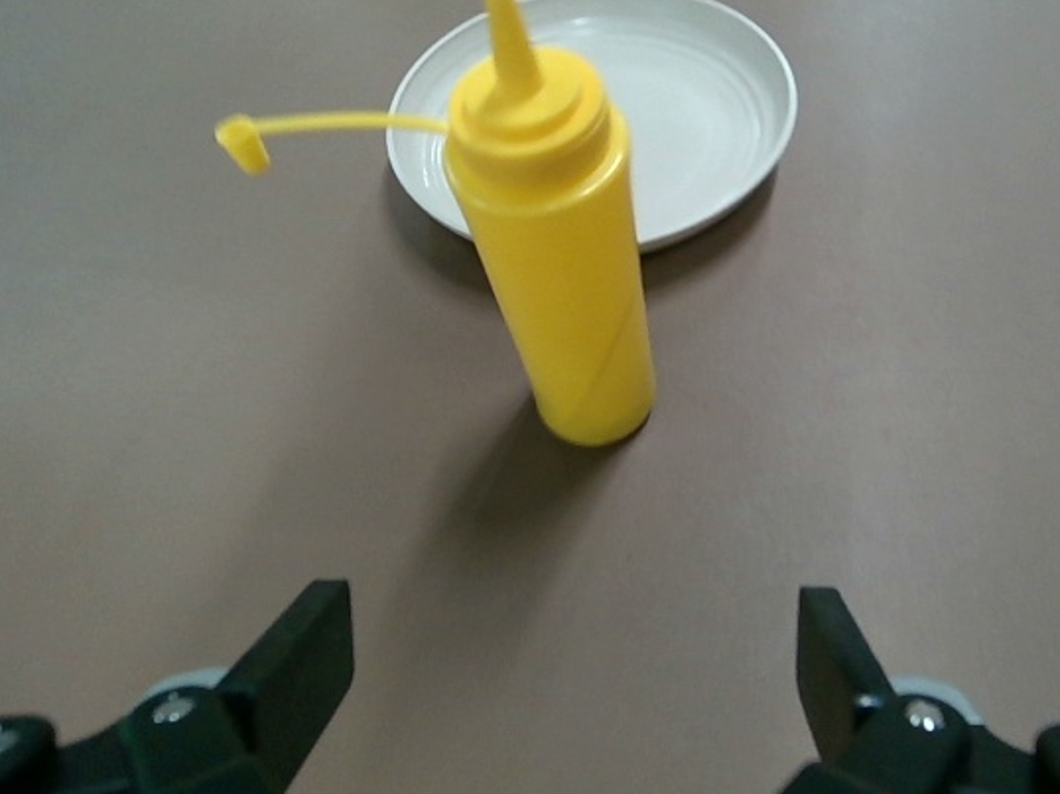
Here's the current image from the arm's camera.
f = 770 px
Q1. Can I get the width of the yellow bottle in cm? Just the number.
A1. 4.1

